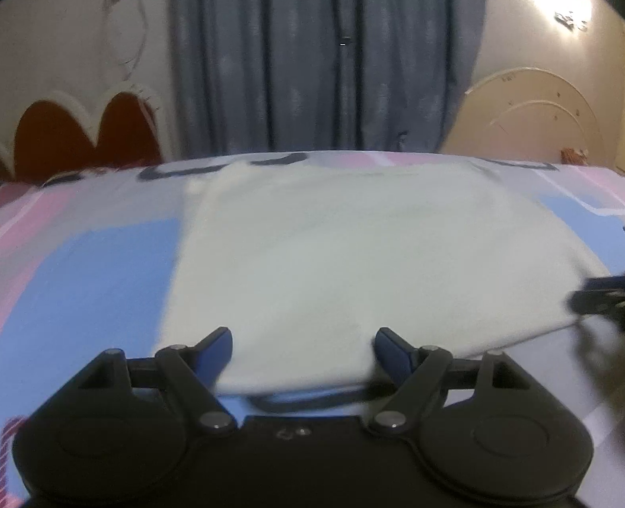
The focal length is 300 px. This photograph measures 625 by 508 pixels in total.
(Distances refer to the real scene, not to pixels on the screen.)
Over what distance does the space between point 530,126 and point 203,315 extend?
6.144 ft

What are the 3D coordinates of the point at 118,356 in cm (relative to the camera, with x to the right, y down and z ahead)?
(-6.6, 3.5, 8.1)

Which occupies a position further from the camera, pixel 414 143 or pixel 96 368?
pixel 414 143

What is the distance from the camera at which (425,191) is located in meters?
0.305

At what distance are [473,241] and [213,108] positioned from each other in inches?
44.53

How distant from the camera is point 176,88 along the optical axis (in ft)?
3.324

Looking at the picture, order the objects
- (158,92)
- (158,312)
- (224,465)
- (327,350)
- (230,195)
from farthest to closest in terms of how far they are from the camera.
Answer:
(158,92)
(230,195)
(158,312)
(327,350)
(224,465)

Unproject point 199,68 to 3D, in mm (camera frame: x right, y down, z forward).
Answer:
(-440, -744, 948)

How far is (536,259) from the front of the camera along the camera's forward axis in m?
0.191

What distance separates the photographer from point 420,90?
3.502ft

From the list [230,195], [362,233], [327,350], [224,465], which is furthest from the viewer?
[230,195]

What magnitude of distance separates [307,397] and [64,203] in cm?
41.1

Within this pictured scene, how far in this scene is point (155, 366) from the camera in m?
0.084

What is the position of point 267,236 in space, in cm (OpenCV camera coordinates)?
(-3.2, -1.3, 21.4)

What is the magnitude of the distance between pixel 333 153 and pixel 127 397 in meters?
0.413

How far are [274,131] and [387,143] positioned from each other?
1.582 feet

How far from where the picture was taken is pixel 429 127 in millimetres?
1145

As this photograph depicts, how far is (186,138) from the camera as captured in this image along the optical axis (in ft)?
3.636

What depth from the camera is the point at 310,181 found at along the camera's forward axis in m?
0.310

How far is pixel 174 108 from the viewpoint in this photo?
106.1 cm

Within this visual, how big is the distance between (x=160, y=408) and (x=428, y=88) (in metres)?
1.371

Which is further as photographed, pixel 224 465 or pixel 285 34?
pixel 285 34

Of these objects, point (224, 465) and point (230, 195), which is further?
point (230, 195)
